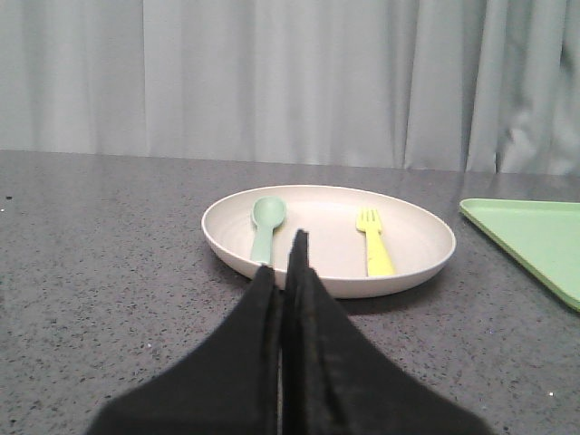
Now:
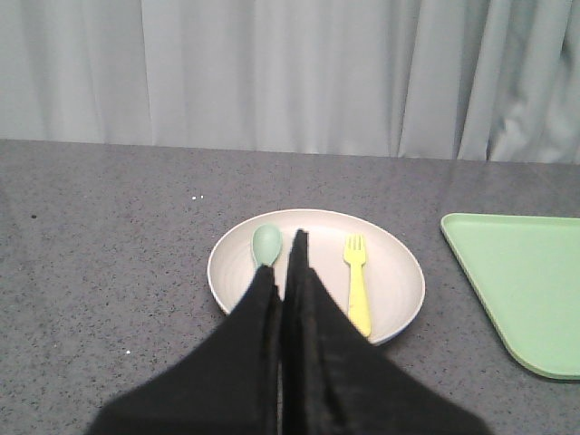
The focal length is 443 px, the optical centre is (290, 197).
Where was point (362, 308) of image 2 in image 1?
[382, 263]
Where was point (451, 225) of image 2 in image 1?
[473, 209]
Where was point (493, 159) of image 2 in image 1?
[503, 170]
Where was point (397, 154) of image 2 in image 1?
[403, 165]
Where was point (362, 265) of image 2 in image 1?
[379, 232]
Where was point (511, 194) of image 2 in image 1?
[529, 192]
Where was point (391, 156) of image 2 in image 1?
[396, 167]
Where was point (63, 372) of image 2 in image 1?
[18, 316]
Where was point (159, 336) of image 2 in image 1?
[142, 288]
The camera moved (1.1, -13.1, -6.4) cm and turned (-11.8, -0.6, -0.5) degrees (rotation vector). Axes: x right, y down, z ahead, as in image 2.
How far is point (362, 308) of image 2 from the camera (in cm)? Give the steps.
Match in image 1: (382, 263)
Lens distortion: small
Corrected for the turn = (382, 263) rotated by (11.8, 0.6, 0.5) degrees = (386, 172)
Disparity in y = 172 - 308 = -136 px
Pixels from centre = 172 - 197 = -25 px
Depth = (focal length · move down - pixels from centre · move ahead) / disparity = (443 · (-13.1) - (-25) · (-6.4)) / (-136) = (-5803.3 - 160) / (-136) = -5963.3 / (-136) = 43.8 cm
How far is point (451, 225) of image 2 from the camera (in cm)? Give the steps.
Match in image 1: (473, 209)
Lens distortion: small
Corrected for the turn = (473, 209) rotated by (11.8, 0.6, 0.5) degrees = (482, 118)
Disparity in y = 118 - 225 = -107 px
Pixels from centre = 118 - 197 = -79 px
Depth = (focal length · move down - pixels from centre · move ahead) / disparity = (443 · (-13.1) - (-79) · (-6.4)) / (-107) = (-5803.3 - 505.6) / (-107) = -6308.9 / (-107) = 59.0 cm
